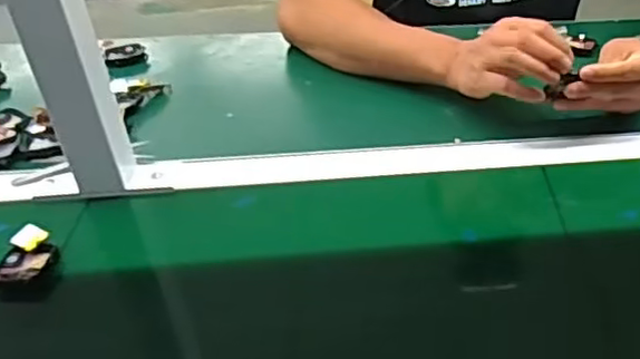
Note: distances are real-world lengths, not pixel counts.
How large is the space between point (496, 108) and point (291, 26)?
269 mm

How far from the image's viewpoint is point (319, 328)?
110.8 cm

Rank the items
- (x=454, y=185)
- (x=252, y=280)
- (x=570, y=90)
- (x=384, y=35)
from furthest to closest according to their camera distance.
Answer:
(x=252, y=280), (x=384, y=35), (x=454, y=185), (x=570, y=90)

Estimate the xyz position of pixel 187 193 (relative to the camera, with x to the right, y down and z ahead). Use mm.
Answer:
(-113, 12, 680)

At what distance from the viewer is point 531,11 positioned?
37.26 inches

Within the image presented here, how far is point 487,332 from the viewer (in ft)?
3.668

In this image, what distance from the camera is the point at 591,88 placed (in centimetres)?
61.6

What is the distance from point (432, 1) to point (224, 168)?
414 mm

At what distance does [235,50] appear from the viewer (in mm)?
889

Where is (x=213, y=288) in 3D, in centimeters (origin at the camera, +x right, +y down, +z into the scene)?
(-13.8, 15.2, 103.9)

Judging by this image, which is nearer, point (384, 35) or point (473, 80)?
point (473, 80)

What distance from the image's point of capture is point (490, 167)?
0.653 m

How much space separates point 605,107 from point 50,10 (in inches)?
19.14

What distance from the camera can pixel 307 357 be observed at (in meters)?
1.101

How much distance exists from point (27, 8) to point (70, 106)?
0.275 ft

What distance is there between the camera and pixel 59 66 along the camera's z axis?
0.596 meters

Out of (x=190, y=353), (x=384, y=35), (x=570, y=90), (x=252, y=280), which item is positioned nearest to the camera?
(x=570, y=90)

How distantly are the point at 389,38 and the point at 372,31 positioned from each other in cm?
2.4

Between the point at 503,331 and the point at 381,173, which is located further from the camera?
the point at 503,331

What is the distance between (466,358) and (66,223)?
2.309 feet

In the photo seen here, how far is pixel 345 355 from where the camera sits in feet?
3.661

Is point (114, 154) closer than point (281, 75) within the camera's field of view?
Yes

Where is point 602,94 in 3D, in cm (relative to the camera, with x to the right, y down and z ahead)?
(27.4, -8.3, 62.8)
